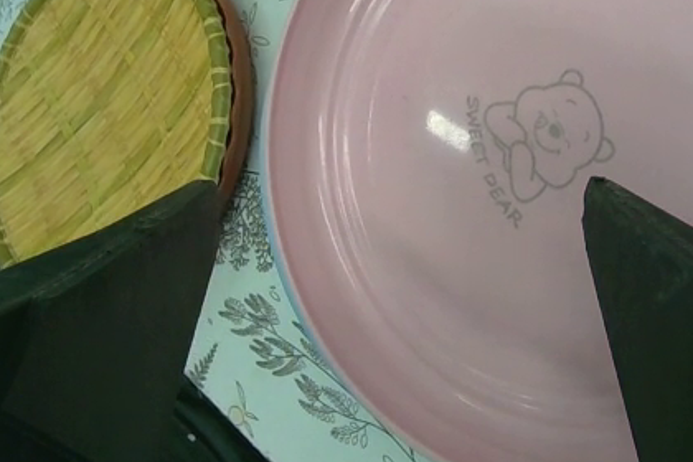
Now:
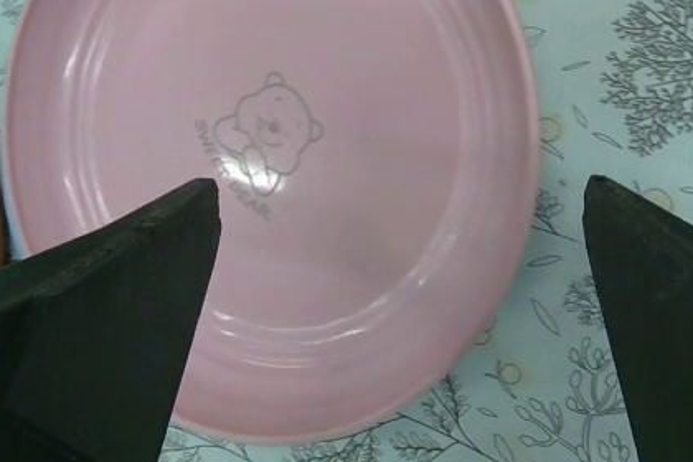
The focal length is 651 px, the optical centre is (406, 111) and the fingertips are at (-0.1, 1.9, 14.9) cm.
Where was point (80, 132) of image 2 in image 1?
[346, 70]
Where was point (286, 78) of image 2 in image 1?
[586, 80]
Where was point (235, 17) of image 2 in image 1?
out of view
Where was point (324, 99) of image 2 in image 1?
[626, 118]
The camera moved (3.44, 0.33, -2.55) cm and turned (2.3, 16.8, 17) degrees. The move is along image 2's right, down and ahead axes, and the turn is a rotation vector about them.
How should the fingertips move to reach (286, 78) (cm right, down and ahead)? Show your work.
Match in image 1: (586, 80)
Lens distortion: small
With the camera's turn undone = (586, 80) rotated by (-2.3, -16.8, -17) degrees = (381, 85)
Shift in x = 381 - 286 = 95 px
Pixels from centre = 381 - 406 = -25 px
Depth = (focal length × move right - pixels from centre × move ahead) / shift = (651 × 3.44 - (-25) × (-2.55)) / 95 = (2239.44 - 63.75) / 95 = 2175.69 / 95 = 22.9 cm
Right of the camera = (x - centre x) × depth / focal length = (286 - 406) × 22.9 / 651 = -4.2 cm
Down from the camera = (y - centre y) × depth / focal length = (78 - 111) × 22.9 / 651 = -1.2 cm
Offset = (right, down, depth) - fingertips = (-4.2, -1.2, 22.9) - (-0.1, 1.9, 14.9) = (-4.1, -3.1, 8.0) cm
Would closing now pinch that exact spot? no
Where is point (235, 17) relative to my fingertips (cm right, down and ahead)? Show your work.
Match in image 1: out of view, so can't triangulate
Depth by eye ≈ 23.4 cm
Right of the camera = (x - centre x) × depth / focal length = (235 - 406) × 23.4 / 651 = -6.1 cm
Down from the camera = (y - centre y) × depth / focal length = (17 - 111) × 23.4 / 651 = -3.4 cm
Offset = (right, down, depth) - fingertips = (-6.1, -3.4, 23.4) - (-0.1, 1.9, 14.9) = (-6.0, -5.3, 8.5) cm
Would closing now pinch that exact spot? no
